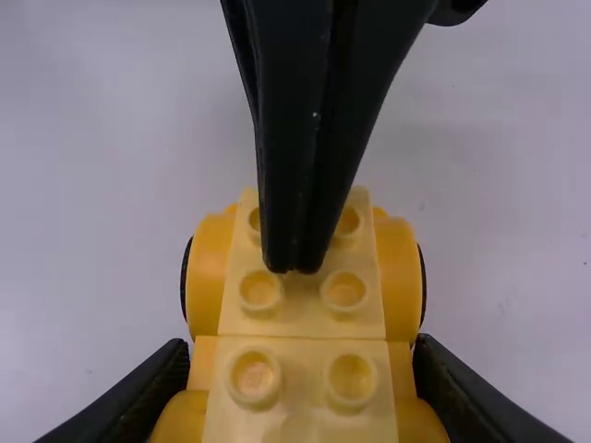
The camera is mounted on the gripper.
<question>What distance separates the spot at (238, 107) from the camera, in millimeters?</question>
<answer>166</answer>
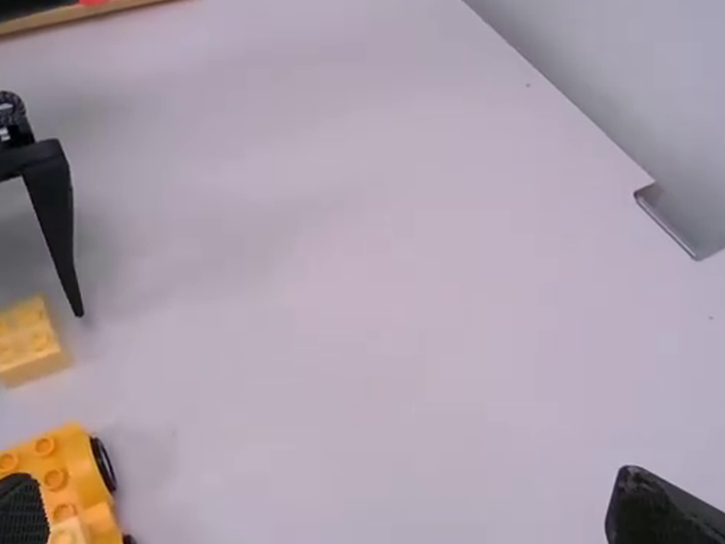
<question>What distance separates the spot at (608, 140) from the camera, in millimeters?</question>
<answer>471</answer>
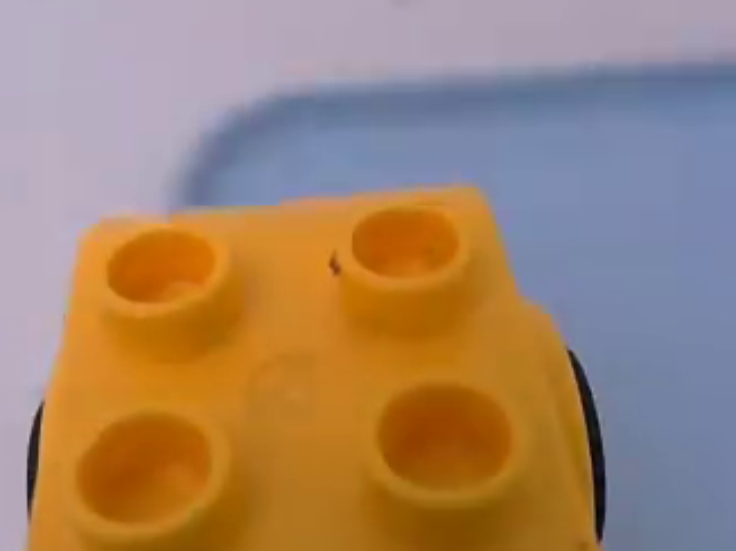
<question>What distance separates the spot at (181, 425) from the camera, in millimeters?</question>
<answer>63</answer>
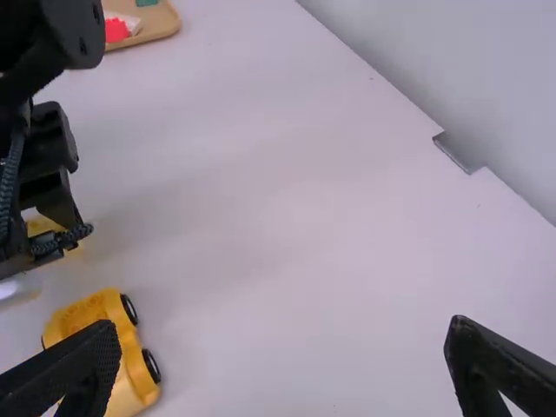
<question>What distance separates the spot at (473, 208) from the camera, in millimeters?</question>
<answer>375</answer>
